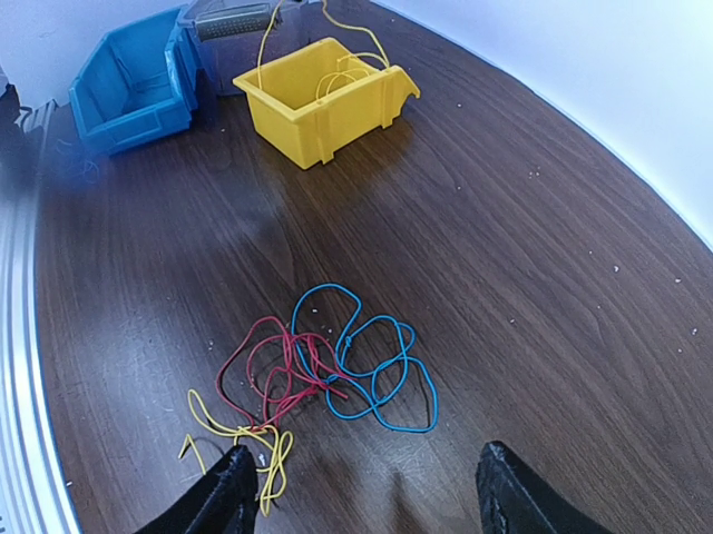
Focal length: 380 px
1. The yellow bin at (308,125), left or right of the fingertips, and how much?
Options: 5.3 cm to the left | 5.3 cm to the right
5.3 cm to the left
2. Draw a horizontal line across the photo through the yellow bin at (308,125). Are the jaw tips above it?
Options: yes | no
no
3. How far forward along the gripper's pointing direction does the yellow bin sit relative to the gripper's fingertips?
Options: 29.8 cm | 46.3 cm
29.8 cm
